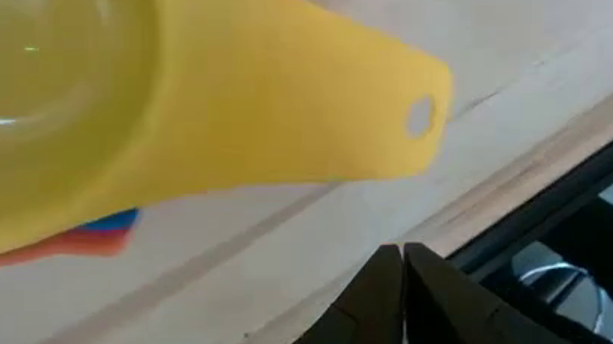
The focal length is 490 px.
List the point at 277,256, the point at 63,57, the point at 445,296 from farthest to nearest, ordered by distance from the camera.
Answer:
the point at 277,256
the point at 63,57
the point at 445,296

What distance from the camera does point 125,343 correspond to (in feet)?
0.556

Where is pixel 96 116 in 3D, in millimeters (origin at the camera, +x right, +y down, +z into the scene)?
(-54, -14, 132)

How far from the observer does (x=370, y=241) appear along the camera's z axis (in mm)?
187

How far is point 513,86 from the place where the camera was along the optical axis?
182 mm

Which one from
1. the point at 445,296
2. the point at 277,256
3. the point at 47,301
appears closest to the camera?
the point at 445,296

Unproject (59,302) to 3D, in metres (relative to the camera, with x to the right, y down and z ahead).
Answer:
(-0.076, 0.040, 0.157)

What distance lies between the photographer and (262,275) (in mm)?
177

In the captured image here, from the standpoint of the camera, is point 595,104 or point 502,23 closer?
point 502,23

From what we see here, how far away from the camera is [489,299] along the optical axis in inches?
2.87

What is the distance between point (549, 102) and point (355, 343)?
0.550 ft

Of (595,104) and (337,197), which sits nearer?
(337,197)

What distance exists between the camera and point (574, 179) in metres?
0.206

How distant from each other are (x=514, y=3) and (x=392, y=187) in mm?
80

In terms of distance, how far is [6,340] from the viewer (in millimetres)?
156

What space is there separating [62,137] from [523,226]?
179mm

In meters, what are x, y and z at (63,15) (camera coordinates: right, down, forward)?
(-0.059, -0.038, 0.126)

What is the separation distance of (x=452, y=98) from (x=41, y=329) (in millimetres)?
157

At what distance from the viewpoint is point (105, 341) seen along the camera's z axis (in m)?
0.167

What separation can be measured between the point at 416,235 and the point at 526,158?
0.189 feet

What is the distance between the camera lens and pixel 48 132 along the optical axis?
0.435 ft

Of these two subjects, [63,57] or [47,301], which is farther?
[47,301]

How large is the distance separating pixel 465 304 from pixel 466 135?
0.123 meters
